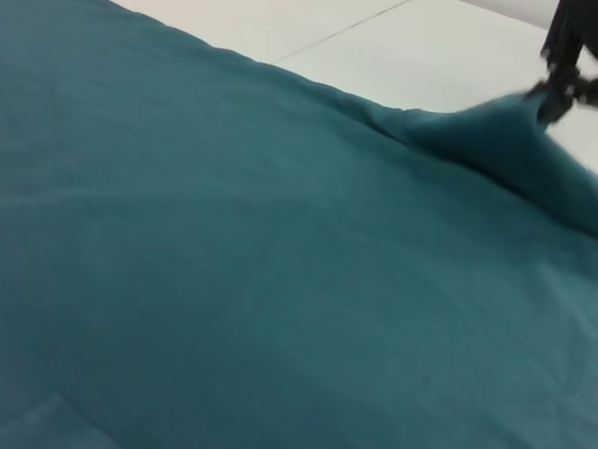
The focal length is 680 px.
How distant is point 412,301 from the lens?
388 millimetres

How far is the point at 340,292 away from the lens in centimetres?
38.6

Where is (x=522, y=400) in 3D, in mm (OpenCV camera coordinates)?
(111, 87, 340)

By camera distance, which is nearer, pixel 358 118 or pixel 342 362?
pixel 342 362

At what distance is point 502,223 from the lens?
45.5 cm

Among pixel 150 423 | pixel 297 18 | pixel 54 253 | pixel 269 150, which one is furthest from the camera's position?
pixel 297 18

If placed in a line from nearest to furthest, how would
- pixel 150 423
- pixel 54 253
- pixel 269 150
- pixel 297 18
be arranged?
pixel 150 423 → pixel 54 253 → pixel 269 150 → pixel 297 18

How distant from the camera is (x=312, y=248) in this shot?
0.41 m

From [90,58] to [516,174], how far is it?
36.1 centimetres

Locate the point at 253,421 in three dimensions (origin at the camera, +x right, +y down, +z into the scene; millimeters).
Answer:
(-21, 90, 310)

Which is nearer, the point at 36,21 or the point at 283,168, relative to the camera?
the point at 283,168

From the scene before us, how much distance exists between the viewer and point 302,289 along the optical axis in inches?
15.15

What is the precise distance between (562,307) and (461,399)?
10.4cm

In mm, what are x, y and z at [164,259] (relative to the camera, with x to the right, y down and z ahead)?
(-78, 20, 391)

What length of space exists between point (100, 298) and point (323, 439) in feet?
0.46

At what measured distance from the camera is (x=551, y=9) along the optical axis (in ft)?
2.60

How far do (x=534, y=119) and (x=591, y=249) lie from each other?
0.09 m

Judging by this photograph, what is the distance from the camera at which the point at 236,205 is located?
1.447ft

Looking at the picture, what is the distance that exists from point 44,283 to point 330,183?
0.20 metres

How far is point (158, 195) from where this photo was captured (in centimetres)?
44.0

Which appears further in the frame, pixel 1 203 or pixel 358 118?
pixel 358 118

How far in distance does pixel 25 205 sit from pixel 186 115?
155mm

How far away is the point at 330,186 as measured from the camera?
1.548 feet
